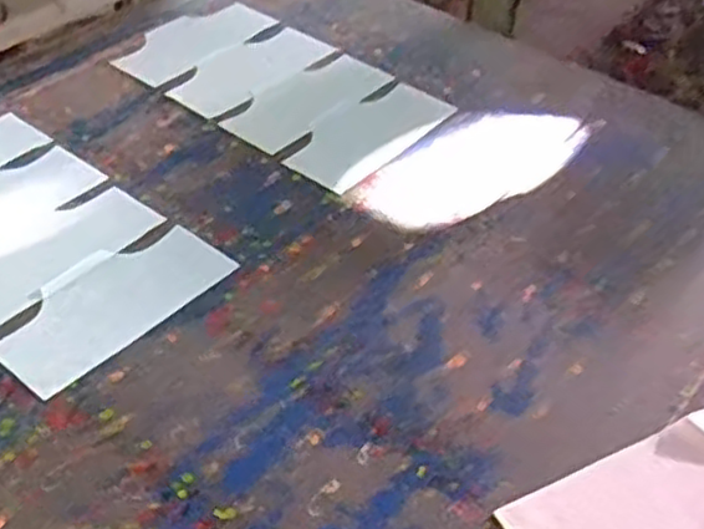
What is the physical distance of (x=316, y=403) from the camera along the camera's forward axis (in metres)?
0.852

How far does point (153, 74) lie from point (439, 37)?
0.453m

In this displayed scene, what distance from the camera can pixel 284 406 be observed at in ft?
2.767

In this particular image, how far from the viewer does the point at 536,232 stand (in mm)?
1079

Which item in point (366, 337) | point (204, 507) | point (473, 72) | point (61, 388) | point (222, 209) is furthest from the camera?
point (473, 72)

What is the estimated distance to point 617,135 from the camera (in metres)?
1.264

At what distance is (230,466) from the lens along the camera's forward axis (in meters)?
0.783

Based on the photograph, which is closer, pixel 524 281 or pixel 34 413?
pixel 34 413

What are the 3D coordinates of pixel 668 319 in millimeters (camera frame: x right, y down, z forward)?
(356, 65, 984)

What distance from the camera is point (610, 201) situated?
1.128m

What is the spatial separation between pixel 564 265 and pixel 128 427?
0.552 m

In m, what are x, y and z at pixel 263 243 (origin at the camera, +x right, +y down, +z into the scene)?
(-0.110, -0.025, 1.016)

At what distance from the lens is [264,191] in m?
1.091

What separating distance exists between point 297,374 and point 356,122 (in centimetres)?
52.6

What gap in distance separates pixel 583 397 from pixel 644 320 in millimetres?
142

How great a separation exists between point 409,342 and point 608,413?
218 mm

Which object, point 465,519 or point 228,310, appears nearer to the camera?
point 465,519

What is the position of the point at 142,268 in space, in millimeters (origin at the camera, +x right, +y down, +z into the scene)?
(-251, 5, 978)

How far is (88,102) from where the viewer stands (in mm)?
1206

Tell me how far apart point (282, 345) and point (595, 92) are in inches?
26.57

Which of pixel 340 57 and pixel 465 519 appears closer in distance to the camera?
pixel 465 519

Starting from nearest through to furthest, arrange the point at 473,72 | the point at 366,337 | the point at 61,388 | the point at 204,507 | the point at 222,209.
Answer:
the point at 204,507 < the point at 61,388 < the point at 366,337 < the point at 222,209 < the point at 473,72

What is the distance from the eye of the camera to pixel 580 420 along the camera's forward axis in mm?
880
